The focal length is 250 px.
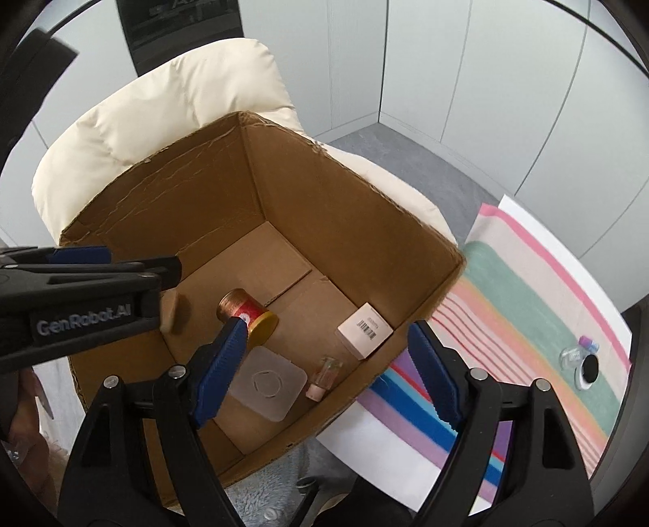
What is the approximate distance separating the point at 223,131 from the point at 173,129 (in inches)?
6.60

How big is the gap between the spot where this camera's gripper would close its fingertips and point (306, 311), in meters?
0.22

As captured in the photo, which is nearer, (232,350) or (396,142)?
(232,350)

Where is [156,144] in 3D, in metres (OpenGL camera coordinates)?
(-0.288, 0.189, -0.323)

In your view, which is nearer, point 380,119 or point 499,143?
point 499,143

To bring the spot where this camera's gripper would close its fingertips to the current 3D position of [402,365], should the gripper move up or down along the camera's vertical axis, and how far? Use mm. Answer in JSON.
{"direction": "down", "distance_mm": 93}

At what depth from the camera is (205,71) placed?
306mm

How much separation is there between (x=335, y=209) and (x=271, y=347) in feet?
0.66

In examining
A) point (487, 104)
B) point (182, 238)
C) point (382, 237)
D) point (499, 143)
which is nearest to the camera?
point (382, 237)

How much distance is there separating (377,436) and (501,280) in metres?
0.29

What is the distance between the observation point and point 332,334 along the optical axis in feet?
1.07

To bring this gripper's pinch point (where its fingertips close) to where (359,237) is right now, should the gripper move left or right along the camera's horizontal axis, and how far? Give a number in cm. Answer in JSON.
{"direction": "right", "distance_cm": 3.0}

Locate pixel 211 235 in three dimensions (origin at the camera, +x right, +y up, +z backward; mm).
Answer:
(-182, 33, -370)

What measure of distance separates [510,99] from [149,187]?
1180 mm

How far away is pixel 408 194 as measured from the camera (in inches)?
12.22

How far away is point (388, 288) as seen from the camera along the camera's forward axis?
0.808ft

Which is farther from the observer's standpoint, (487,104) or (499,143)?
(499,143)

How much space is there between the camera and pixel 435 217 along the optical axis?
300mm

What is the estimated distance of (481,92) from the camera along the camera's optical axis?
74.1 cm

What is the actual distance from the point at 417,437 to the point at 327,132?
128.5 centimetres

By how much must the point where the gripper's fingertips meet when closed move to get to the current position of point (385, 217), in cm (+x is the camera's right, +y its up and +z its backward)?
(4.4, 6.6, -5.6)

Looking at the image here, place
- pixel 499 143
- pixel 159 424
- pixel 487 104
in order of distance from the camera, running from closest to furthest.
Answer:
pixel 159 424 < pixel 487 104 < pixel 499 143

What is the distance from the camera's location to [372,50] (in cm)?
91.1

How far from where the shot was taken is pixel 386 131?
51.03 inches

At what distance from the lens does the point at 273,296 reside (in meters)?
0.36

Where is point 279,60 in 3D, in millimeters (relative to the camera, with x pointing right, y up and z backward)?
(-177, 743, -723)

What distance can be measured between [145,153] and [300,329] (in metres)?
0.39
